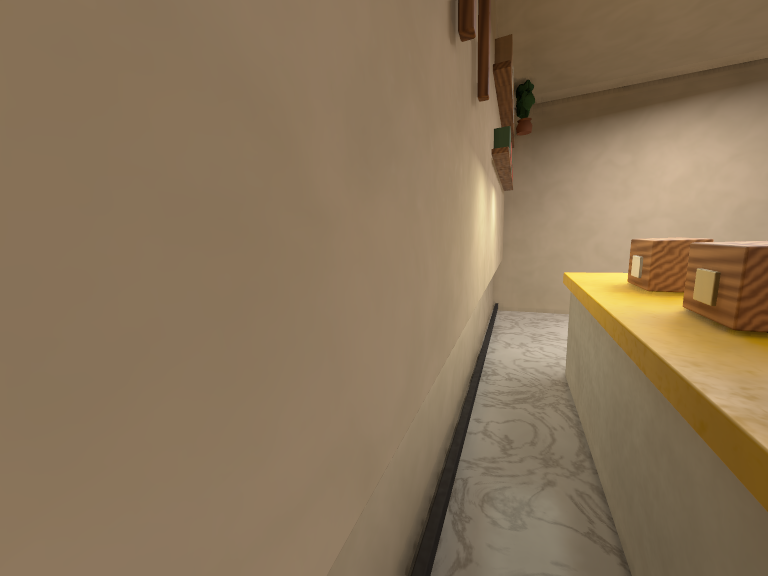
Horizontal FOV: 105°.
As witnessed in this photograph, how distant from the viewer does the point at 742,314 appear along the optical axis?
1008 mm

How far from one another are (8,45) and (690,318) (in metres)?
1.798

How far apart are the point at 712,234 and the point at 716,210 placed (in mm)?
306

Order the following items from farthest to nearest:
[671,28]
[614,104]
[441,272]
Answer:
[614,104], [671,28], [441,272]

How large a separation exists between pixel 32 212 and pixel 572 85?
5.314 meters

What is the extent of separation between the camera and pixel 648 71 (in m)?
3.644

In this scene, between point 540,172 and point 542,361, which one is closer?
point 542,361

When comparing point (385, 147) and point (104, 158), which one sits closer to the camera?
point (104, 158)

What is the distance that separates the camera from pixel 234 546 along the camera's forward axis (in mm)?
249

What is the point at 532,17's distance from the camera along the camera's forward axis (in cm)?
263.7

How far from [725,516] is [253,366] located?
1055mm

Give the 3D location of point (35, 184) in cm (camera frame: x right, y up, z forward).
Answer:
(-16.5, 4.9, 14.1)

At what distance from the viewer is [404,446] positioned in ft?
3.608

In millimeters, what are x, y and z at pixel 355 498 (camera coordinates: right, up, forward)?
(-43, -315, 443)

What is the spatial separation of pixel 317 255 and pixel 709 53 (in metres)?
5.413

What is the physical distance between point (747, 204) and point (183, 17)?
592.8 cm

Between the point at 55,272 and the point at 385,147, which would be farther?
the point at 385,147

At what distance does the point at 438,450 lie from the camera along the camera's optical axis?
63.81 inches

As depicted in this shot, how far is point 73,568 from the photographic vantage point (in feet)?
0.515

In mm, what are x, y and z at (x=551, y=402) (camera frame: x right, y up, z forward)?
(1313, -897, 2325)

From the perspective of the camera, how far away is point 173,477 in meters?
0.202

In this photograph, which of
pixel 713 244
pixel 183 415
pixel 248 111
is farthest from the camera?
pixel 713 244

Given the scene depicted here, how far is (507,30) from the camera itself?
2.793m
